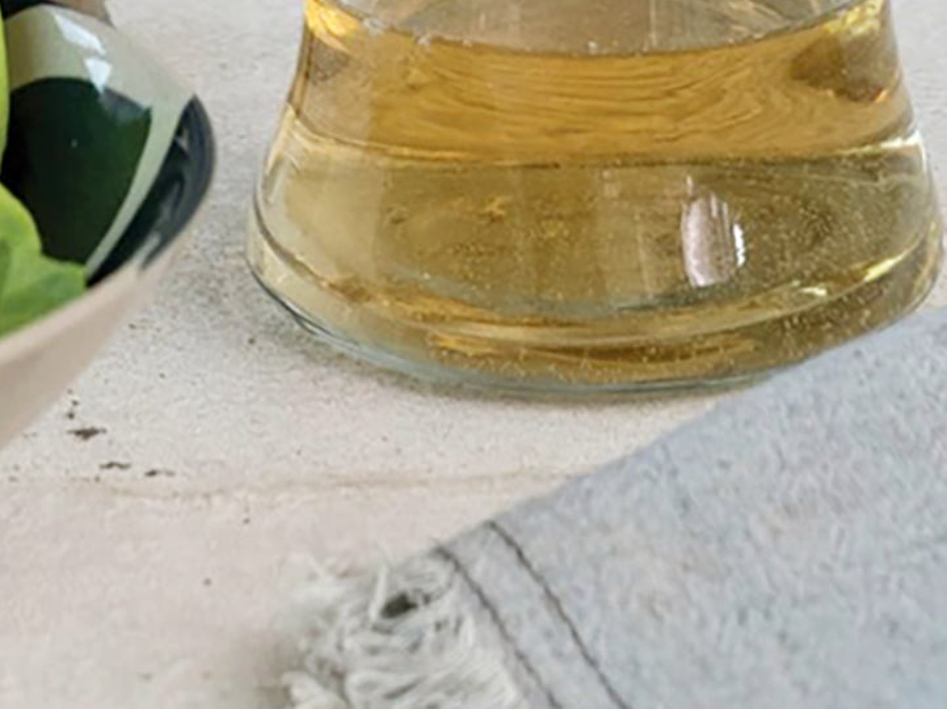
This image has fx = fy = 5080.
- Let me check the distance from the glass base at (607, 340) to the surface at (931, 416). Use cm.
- about 5.3 centimeters
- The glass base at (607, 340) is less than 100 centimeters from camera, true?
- yes
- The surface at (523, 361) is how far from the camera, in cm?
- about 66.9 centimeters
